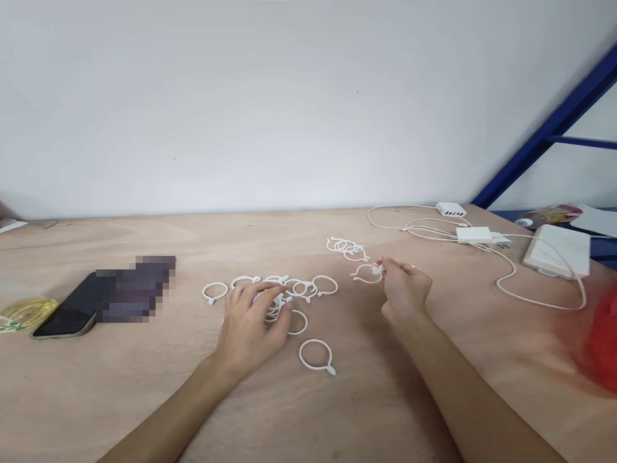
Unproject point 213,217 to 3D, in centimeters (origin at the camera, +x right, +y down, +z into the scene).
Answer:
(-30.1, -5.8, 58.1)

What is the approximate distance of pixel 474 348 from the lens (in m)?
0.32

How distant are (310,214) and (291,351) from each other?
0.45 metres

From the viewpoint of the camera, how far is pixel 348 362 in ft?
0.90

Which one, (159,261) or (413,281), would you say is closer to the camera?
(413,281)

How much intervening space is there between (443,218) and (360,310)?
47.8 cm

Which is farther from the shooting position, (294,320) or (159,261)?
(159,261)

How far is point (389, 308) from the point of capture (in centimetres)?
29.1

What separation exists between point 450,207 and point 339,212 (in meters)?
0.33

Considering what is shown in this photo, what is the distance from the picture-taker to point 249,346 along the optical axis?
0.22m

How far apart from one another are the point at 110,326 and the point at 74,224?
1.604ft

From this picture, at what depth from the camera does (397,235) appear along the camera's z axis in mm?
548

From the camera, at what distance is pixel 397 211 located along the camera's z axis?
674 millimetres

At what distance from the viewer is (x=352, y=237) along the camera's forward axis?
52.1 cm

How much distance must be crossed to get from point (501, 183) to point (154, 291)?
1006 mm

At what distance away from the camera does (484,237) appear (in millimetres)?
521

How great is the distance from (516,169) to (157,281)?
998 millimetres

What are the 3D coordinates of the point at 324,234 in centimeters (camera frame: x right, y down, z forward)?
(3.6, 1.0, 52.5)

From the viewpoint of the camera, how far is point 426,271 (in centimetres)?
43.8

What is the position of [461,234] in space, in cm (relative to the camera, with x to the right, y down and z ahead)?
(35.0, 0.8, 53.8)
